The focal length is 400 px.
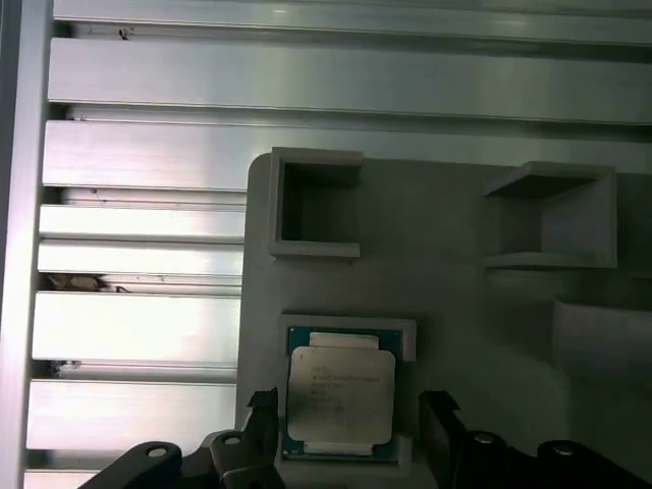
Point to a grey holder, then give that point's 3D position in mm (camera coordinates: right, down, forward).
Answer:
(458,307), at (60, 26, 181)

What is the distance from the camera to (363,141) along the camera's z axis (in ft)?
0.62

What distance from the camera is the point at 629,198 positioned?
186mm

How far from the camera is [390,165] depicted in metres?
0.18

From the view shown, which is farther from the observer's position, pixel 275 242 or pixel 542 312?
pixel 542 312

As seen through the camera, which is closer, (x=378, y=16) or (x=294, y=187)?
(x=294, y=187)

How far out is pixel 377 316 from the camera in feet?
0.59

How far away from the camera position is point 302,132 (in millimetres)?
189

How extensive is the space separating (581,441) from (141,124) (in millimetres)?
249

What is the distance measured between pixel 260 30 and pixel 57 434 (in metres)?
0.21

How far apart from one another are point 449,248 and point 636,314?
2.82 inches

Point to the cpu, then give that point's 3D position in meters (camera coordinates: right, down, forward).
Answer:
(338, 391), at (0.005, 0.058, 0.163)

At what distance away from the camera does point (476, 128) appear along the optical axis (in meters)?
0.19

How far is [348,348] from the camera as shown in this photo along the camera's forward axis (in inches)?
6.49

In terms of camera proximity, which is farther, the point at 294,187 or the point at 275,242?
the point at 294,187

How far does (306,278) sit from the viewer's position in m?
0.18

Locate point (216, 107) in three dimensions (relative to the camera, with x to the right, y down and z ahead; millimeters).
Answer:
(-51, -67, 188)

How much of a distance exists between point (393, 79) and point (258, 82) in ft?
0.21

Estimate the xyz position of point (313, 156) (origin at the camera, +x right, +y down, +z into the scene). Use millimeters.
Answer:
(-5, -34, 146)
